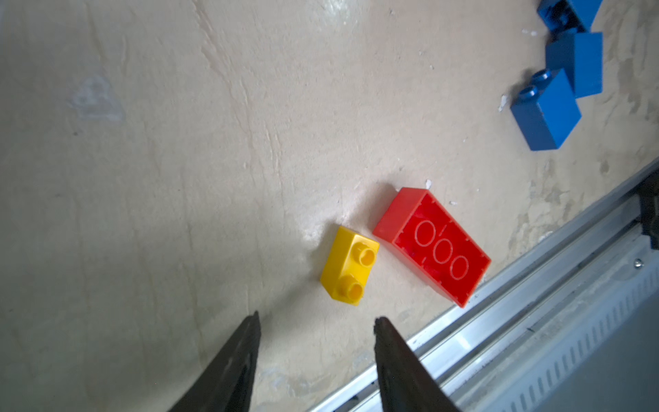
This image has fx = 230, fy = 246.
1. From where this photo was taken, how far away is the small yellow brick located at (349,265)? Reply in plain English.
11.2 cm.
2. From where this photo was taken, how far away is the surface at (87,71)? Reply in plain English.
8.9 cm.
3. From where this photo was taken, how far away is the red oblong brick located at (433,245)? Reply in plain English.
12.1 cm.
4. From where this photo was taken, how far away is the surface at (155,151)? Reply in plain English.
9.8 cm.
